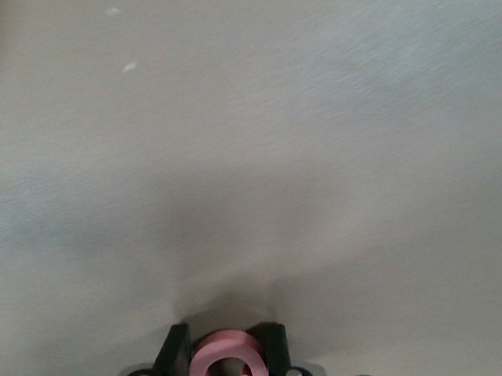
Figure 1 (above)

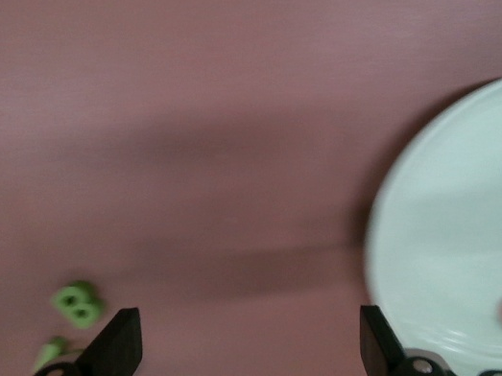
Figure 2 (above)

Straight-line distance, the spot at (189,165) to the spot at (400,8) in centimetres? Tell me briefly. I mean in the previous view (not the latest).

As the crow flies, the spot at (189,165) to the spot at (400,8) is 9.8 cm.

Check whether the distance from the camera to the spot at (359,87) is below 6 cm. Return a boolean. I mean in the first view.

False

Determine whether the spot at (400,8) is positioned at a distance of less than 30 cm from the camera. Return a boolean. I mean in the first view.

True

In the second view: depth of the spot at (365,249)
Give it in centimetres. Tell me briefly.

In camera coordinates, the spot at (365,249) has a depth of 23.3 cm.

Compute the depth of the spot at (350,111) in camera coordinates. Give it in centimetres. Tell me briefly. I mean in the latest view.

The camera sees the spot at (350,111) at a depth of 21.2 cm.

